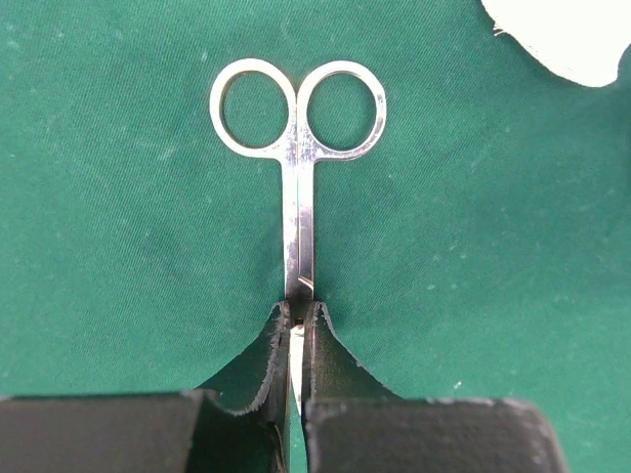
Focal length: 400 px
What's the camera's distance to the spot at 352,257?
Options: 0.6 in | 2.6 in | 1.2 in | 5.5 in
5.5 in

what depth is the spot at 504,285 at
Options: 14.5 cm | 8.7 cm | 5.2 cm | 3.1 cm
14.5 cm

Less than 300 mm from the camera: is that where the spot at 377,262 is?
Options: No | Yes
Yes

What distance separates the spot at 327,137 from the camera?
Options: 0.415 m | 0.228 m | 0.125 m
0.125 m

